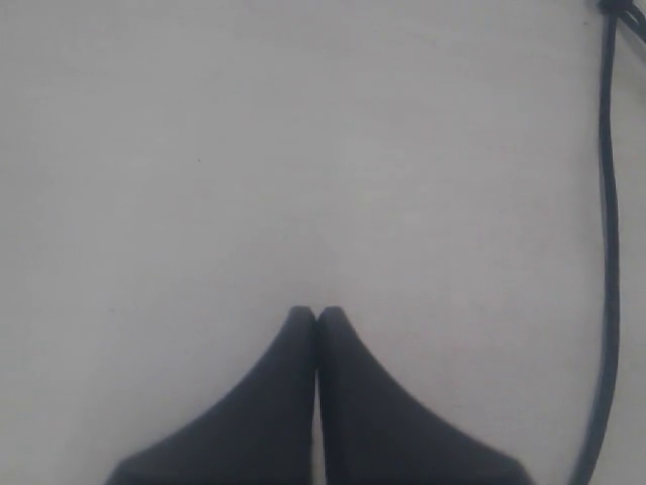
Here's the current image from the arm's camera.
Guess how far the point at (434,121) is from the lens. 34.4 centimeters from the camera.
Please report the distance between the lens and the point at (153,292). About 25.4 centimeters.
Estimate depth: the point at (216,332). I'd say 25.0 centimeters.
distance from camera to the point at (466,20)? Estimated at 40.4 centimeters.
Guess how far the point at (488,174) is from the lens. Estimated at 33.0 centimeters.
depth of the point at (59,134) Estimated at 28.6 centimeters.
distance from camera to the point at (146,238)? Close to 26.6 centimeters.
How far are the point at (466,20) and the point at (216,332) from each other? Looks like 31.6 centimeters.
